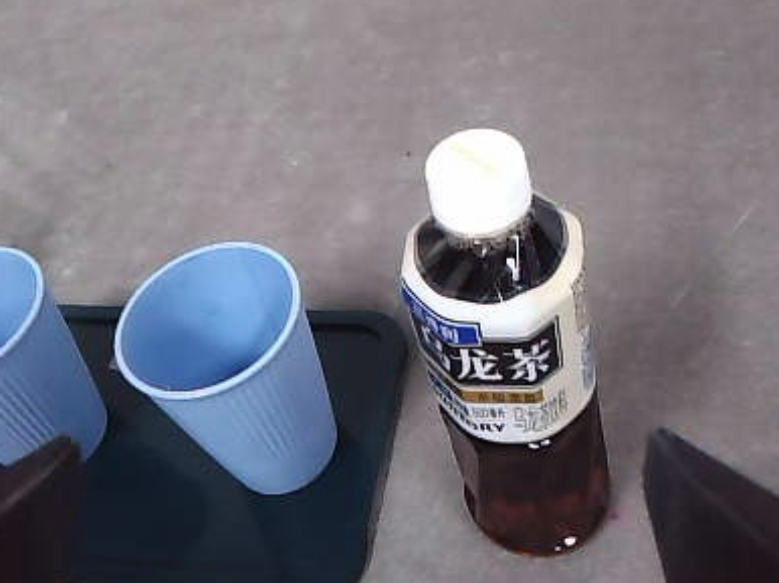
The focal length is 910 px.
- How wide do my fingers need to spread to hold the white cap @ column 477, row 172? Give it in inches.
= 1.2
